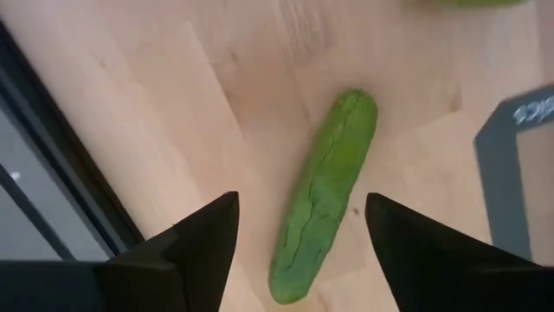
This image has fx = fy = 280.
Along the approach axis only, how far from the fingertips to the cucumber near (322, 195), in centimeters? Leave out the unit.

5.6

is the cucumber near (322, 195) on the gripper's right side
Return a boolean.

true

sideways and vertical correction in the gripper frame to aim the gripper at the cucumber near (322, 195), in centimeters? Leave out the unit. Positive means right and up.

1.6, -2.4

